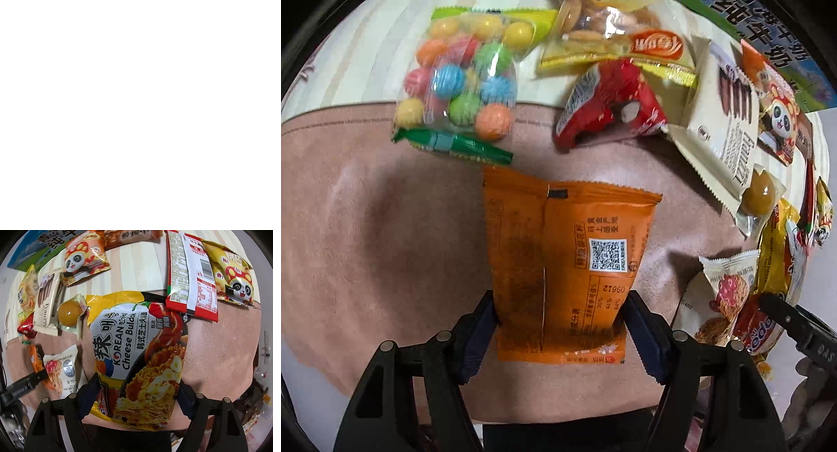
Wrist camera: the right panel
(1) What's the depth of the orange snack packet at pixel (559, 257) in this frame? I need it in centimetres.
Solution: 8.3
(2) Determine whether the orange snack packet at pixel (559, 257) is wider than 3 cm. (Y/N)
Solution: Y.
